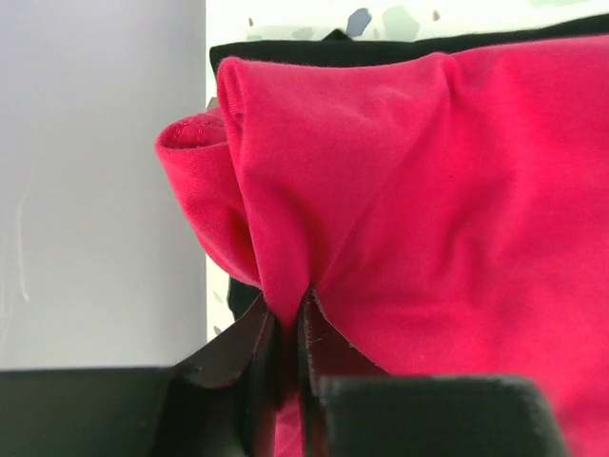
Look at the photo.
**How far is the surface at (588,83) from me, looking through this camera?**
13.8 cm

**Estimate depth: the surface at (278,261).**
11.4 cm

**Which is at a greater distance from the camera, the surface at (16,288) or the surface at (373,307)?**
The surface at (16,288)

**please estimate depth for the surface at (422,292)**
16.6 cm

**How far into the scene is the surface at (427,367), counting from the camera?**
16.4 cm

**camera to the surface at (156,38) distance pls**
24.9 cm

